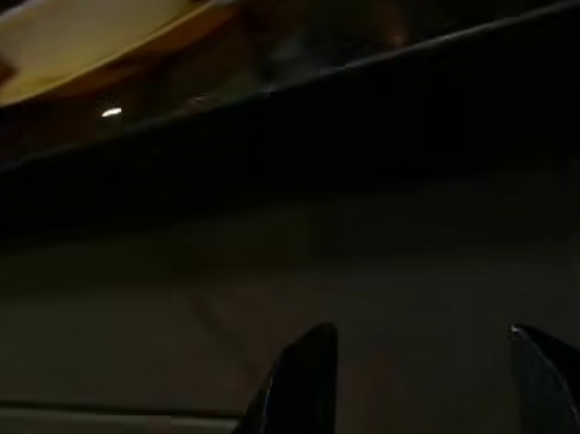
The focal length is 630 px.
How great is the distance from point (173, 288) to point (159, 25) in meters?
0.176

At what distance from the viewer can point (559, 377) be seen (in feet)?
0.271

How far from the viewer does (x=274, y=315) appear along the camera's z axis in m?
0.358

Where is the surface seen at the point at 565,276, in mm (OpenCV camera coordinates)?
(119, 25, 259)

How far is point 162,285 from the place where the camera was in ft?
1.270

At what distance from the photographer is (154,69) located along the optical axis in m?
0.373

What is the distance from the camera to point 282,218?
0.310 meters

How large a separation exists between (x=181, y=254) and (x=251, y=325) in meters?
0.058

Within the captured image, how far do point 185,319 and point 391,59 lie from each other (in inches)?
9.23

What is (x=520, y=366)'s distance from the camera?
9.6 cm

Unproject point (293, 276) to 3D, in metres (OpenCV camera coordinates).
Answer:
(0.002, 0.031, 0.332)

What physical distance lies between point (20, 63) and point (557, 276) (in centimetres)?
37.7

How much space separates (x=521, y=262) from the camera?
266mm

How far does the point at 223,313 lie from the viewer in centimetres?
37.7

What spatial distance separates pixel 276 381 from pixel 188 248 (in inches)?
10.78

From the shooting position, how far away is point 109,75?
1.310 ft

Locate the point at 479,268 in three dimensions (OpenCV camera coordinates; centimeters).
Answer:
(8.6, 2.3, 27.7)
